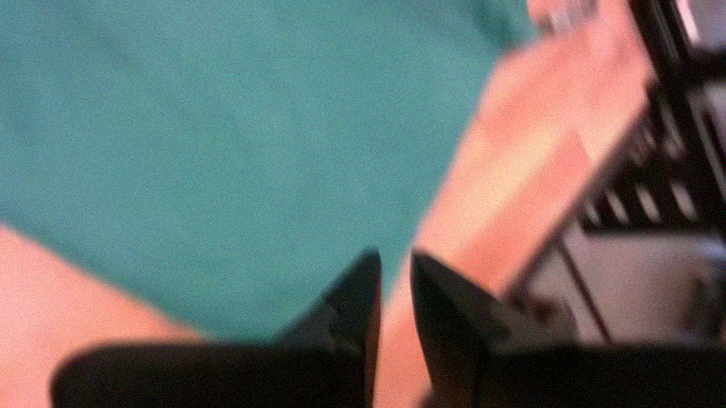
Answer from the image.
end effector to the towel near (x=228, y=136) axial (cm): 11.4
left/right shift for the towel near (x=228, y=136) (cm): 8.9 to the left
